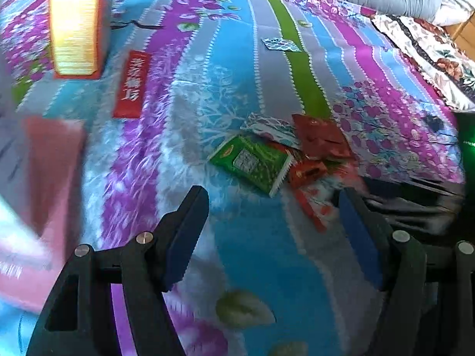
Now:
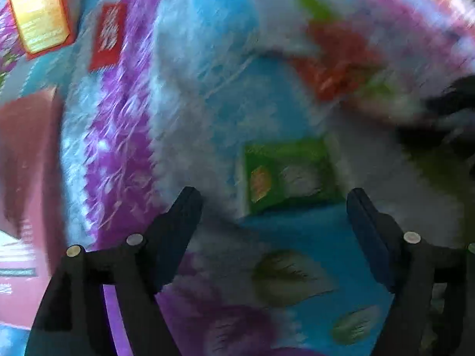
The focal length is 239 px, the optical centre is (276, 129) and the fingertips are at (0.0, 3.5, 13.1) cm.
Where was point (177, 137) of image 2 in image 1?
[178, 194]
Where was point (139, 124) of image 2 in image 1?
[151, 177]
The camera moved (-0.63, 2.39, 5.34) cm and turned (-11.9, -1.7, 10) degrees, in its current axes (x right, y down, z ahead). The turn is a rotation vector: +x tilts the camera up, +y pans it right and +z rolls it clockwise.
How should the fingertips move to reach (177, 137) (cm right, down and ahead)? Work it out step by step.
In image 1: (178, 194)
Lens distortion: too large to triangulate
Depth ≈ 14.4 cm
Right of the camera ≈ -6.3 cm
Down from the camera ≈ 0.5 cm
Offset = (right, down, depth) - fingertips = (-6.3, 0.5, 14.4) - (0.0, 3.5, 13.1) = (-6.3, -3.0, 1.3) cm
Between the fingers? no
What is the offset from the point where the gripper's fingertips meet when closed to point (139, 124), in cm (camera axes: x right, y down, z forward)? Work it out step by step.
In image 1: (151, 177)
Lens distortion: significant, but it mostly cancels in the depth
Without the rotation = (151, 177) rotated by (11.9, 1.7, -10) degrees = (169, 146)
Parallax in x = 169 - 139 = 30 px
Pixels from centre = 169 - 276 = -107 px
Depth = (focal length * move right - pixels from centre * move ahead) / parallax = (239 * (-0.63) - (-107) * 5.34) / 30 = (-150.57 - (-571.38)) / 30 = 420.81 / 30 = 14.0 cm
Right of the camera ≈ -9.1 cm
Down from the camera ≈ -0.3 cm
Offset = (right, down, depth) - fingertips = (-9.1, -0.3, 14.0) - (0.0, 3.5, 13.1) = (-9.1, -3.8, 0.9) cm
Between the fingers? no
